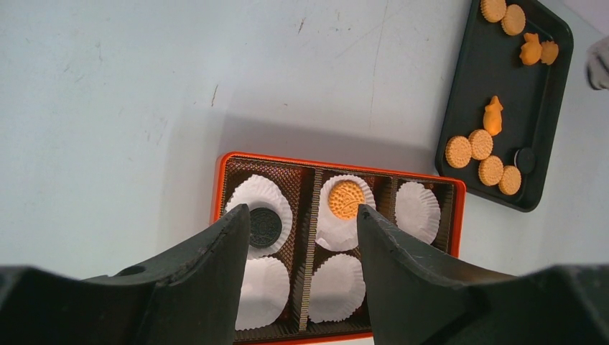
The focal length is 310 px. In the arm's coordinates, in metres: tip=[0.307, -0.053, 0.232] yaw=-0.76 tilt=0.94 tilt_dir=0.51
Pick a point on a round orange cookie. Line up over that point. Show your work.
Round orange cookie: pixel (345, 197)
Where the gripper would land: (236, 190)
Error right in the picture ~ 0.138 m
Error up in the picture ~ -0.013 m
Picture right, in the arm's axes = (cos(yaw), sin(yaw)) = (cos(-0.76), sin(-0.76)) = (0.725, -0.689)
Picture up, in the arm's axes = (-sin(yaw), cos(yaw)) = (0.689, 0.725)
Move = error right * picture right + error up * picture up = 0.138 * (0.725, -0.689) + (-0.013) * (0.689, 0.725) = (0.091, -0.105) m
Goal = tip + move = (0.307, -0.053) + (0.091, -0.105) = (0.398, -0.158) m
Distance to move = sqrt(0.091**2 + (-0.105)**2) = 0.139 m
Lined up before moving (within 0.02 m)? 0.139 >= 0.02, so no
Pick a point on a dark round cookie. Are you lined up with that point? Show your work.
Dark round cookie: pixel (265, 219)
Where the gripper would land: (236, 190)
Error right in the picture ~ 0.033 m
Error up in the picture ~ -0.035 m
Picture right, in the arm's axes = (cos(yaw), sin(yaw)) = (cos(-0.76), sin(-0.76)) = (0.725, -0.689)
Picture up, in the arm's axes = (-sin(yaw), cos(yaw)) = (0.689, 0.725)
Move = error right * picture right + error up * picture up = 0.033 * (0.725, -0.689) + (-0.035) * (0.689, 0.725) = (0.000, -0.048) m
Goal = tip + move = (0.307, -0.053) + (0.000, -0.048) = (0.307, -0.101) m
Distance to move = sqrt(0.000**2 + (-0.048)**2) = 0.048 m
Lined up (within 0.02 m)? 0.048 >= 0.02, so no
